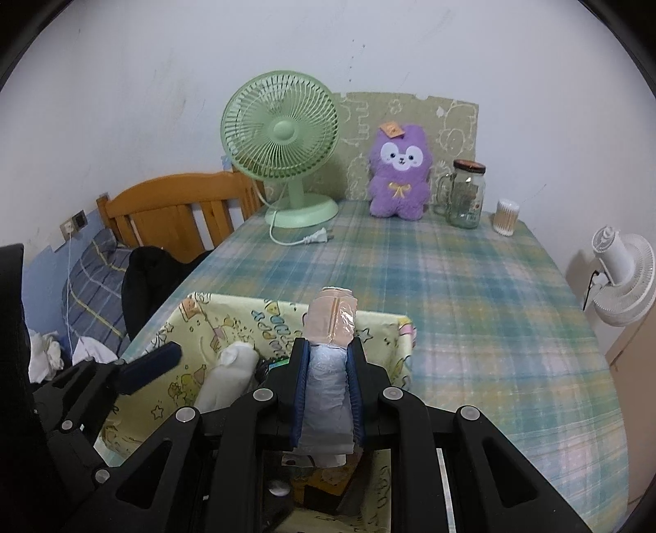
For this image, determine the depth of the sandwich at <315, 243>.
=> I don't see any sandwich in this image.
What's the extra depth of the point at <398, 232> beyond the point at <272, 409>?
=> around 40.3 centimetres
Which of the point at <419, 131> or the yellow cartoon-printed box at <230, 315> is the shorter distance from the camera?
=> the yellow cartoon-printed box at <230, 315>
